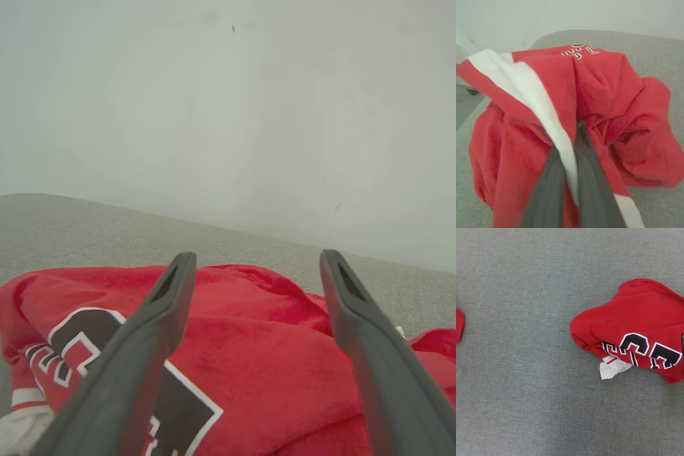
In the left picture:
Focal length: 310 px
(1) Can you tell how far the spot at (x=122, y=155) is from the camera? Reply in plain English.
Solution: Along the camera's viewing axis, the spot at (x=122, y=155) is 0.637m out.
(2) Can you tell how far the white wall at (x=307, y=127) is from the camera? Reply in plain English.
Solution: Along the camera's viewing axis, the white wall at (x=307, y=127) is 0.447m out.
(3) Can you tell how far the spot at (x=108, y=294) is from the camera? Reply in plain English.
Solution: Along the camera's viewing axis, the spot at (x=108, y=294) is 0.193m out.
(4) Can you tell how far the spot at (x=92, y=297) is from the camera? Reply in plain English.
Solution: Along the camera's viewing axis, the spot at (x=92, y=297) is 0.185m out.
